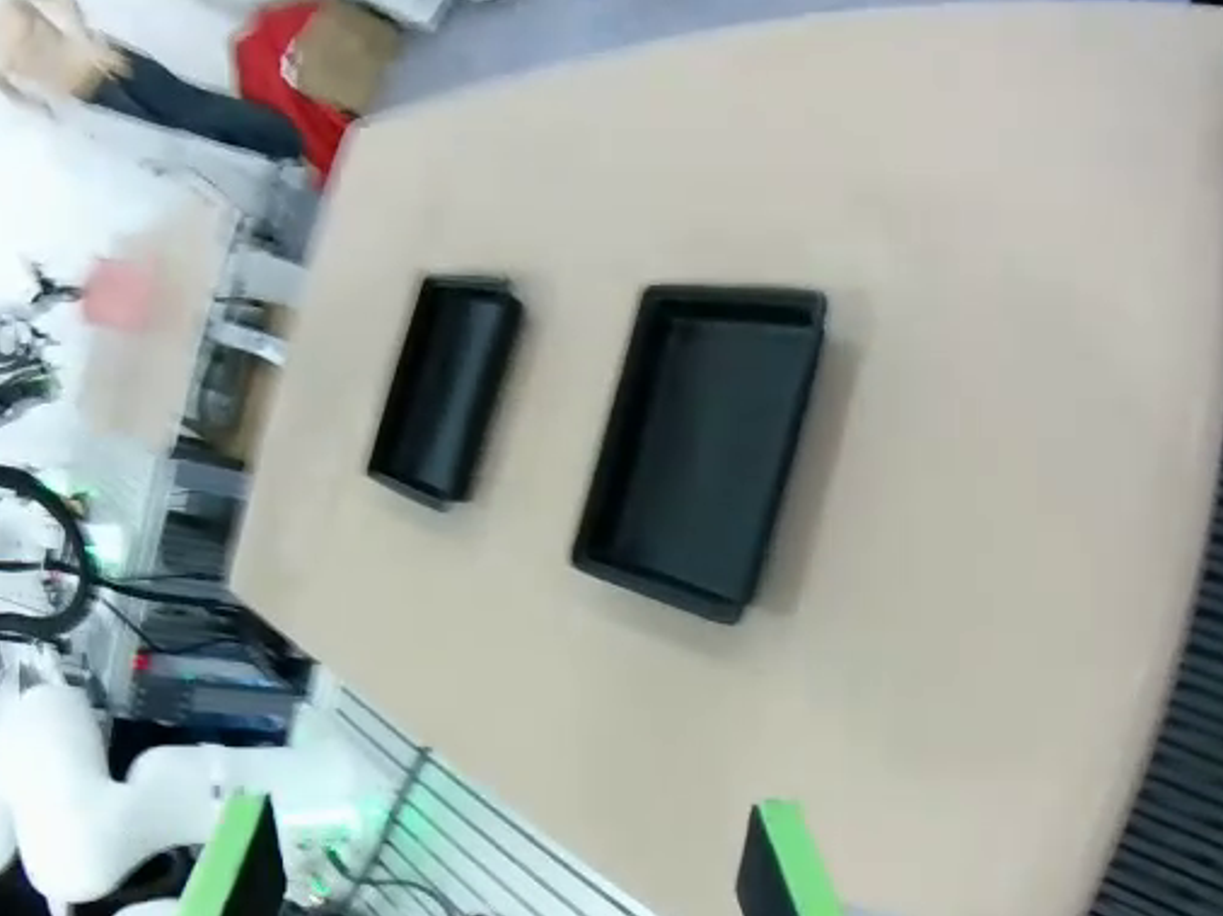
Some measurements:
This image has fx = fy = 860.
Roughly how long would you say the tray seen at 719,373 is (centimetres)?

19.1 cm

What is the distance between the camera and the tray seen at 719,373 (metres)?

0.516 m

